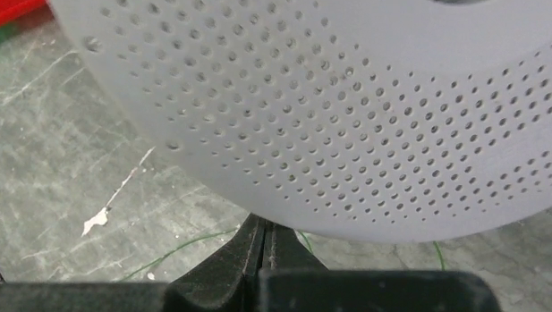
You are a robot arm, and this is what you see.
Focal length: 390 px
How far into the scene is the spot at pixel (141, 229), counting from the camera? A rough figure will do.
Answer:
About 36 cm.
Which sits closer to the camera, the spot at pixel (61, 179) or the spot at pixel (75, 12), in this frame?
Answer:
The spot at pixel (75, 12).
Which one is closer up, the spot at pixel (250, 52) or the spot at pixel (26, 104)?
Answer:
The spot at pixel (250, 52).
